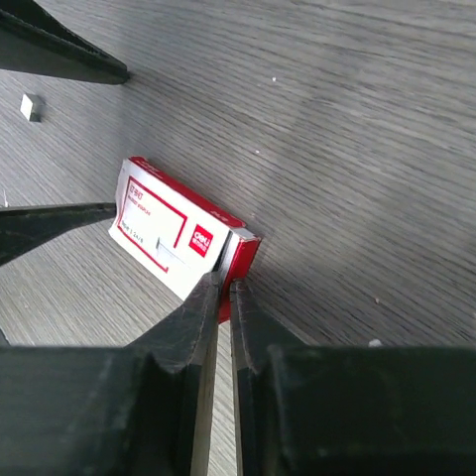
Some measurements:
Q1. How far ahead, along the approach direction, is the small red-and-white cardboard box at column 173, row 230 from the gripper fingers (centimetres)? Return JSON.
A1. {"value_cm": 2}

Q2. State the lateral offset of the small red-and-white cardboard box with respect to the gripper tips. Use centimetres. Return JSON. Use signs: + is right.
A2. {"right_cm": -2}

